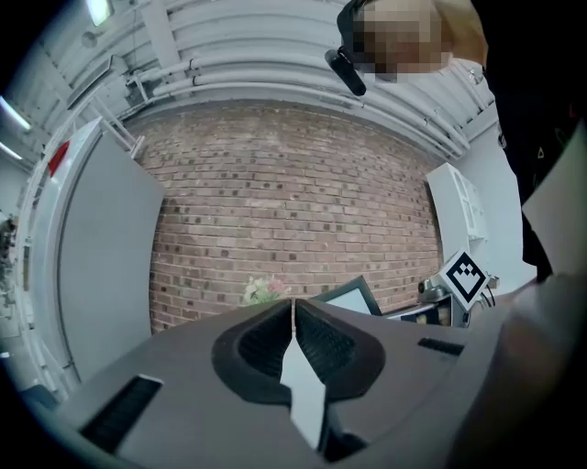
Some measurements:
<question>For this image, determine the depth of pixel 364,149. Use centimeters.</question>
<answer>105.0 cm.</answer>
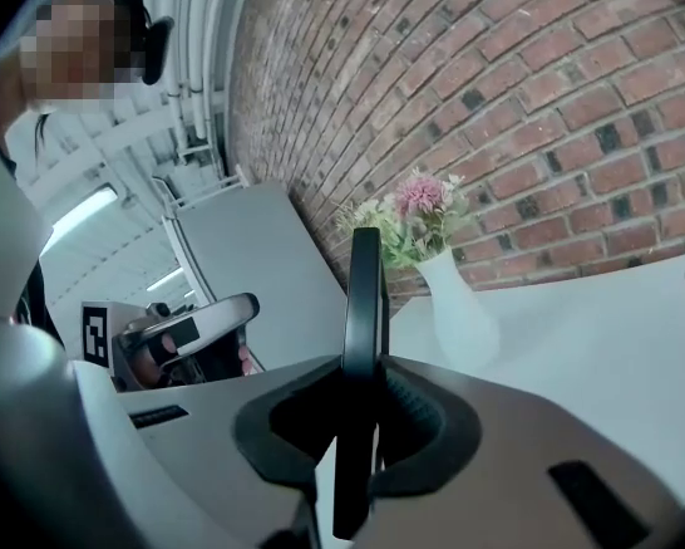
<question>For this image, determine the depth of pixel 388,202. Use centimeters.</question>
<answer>24.0 cm.</answer>
